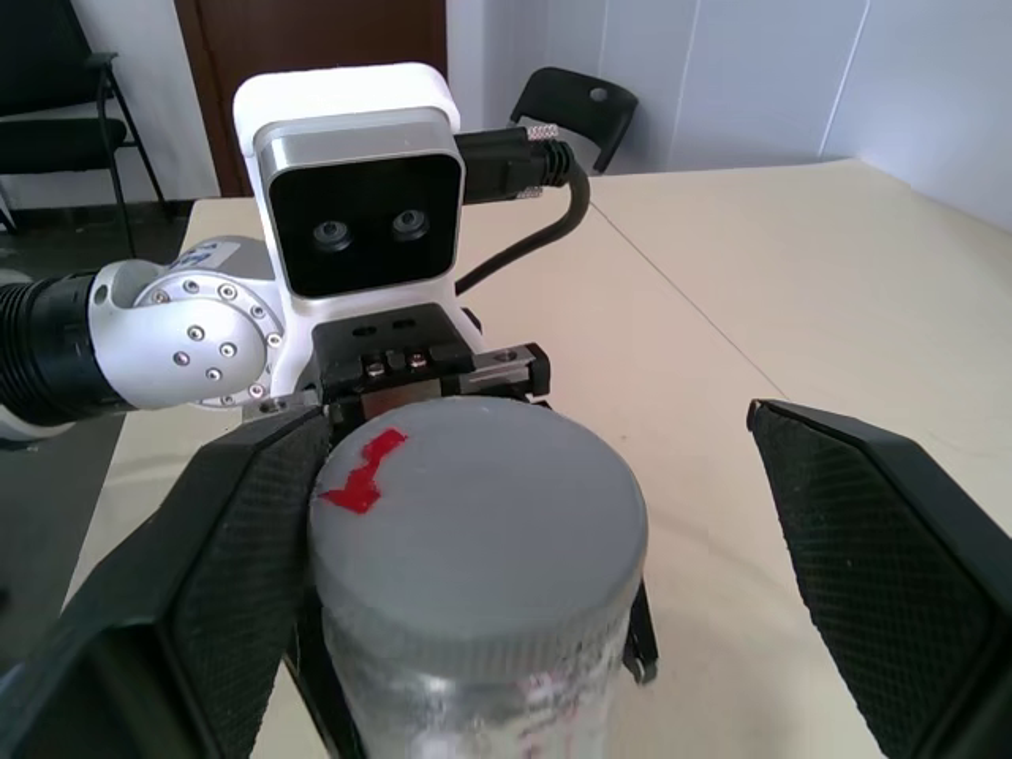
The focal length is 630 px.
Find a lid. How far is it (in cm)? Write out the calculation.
Pixel: (475, 522)
Endpoints: (310, 539), (645, 539)
Apparent span = 645 - 310 = 335 px
Physical span ~ 4.4 cm
Depth = focal length * physical span / apparent span = 630 * 4.4 / 335 = 8.3 cm
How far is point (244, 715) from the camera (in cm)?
6.7
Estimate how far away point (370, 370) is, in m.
0.14
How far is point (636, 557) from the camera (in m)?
0.08
